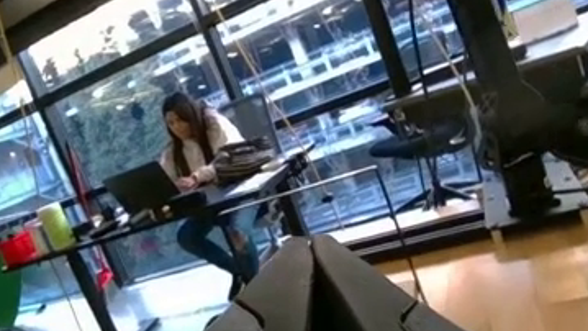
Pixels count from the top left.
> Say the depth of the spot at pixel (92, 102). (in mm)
3582 mm
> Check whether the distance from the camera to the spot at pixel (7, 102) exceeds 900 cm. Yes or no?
no
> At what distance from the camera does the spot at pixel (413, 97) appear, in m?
1.211 m
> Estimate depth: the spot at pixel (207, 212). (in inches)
82.1 in
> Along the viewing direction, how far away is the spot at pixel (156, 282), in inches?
144.5 in
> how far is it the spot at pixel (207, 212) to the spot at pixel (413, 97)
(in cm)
112.0 cm
